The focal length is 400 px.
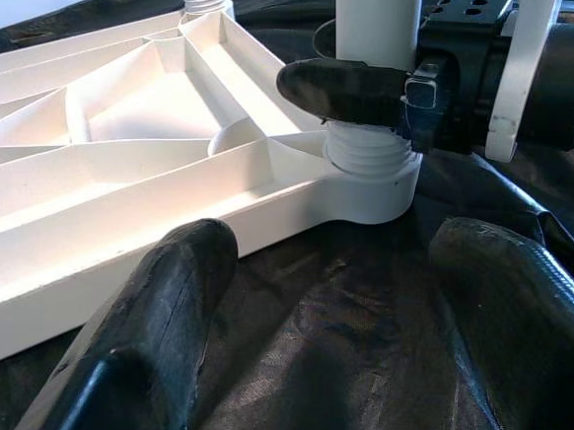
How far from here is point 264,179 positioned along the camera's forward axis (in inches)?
9.00

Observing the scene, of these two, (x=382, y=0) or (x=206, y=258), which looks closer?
(x=206, y=258)

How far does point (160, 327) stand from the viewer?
0.204 feet

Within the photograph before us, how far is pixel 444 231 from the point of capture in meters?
0.094

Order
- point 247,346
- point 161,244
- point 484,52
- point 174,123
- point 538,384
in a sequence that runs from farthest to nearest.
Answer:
1. point 174,123
2. point 247,346
3. point 484,52
4. point 161,244
5. point 538,384

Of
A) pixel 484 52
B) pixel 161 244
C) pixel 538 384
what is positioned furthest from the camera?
pixel 484 52

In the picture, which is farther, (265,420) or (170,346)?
(265,420)

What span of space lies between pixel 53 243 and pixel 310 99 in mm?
139

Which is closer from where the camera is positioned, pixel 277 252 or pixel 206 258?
pixel 206 258

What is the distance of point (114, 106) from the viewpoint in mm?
325

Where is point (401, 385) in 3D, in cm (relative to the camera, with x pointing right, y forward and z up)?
(4.6, 16.0, -6.8)

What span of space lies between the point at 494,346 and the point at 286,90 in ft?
0.428

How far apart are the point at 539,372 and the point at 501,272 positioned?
0.017 meters

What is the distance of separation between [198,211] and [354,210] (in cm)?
8.4

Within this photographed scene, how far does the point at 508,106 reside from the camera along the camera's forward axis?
0.137 meters

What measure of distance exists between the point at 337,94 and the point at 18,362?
0.589ft

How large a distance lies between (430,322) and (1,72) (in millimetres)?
365

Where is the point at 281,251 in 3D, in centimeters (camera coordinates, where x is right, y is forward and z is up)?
(-0.3, 21.7, -2.0)

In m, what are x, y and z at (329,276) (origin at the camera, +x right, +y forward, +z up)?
(0.022, 0.202, -0.031)

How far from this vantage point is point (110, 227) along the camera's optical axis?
203 millimetres

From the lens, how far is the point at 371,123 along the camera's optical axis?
0.164 meters

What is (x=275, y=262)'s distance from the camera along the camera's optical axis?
212 mm

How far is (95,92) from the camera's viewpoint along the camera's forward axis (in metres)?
0.323
